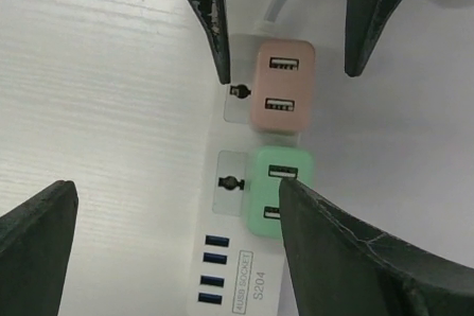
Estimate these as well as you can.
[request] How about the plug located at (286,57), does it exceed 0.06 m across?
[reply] No
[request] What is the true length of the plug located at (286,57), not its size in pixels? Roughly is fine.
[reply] 0.04 m
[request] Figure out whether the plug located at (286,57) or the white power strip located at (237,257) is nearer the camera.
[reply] The plug
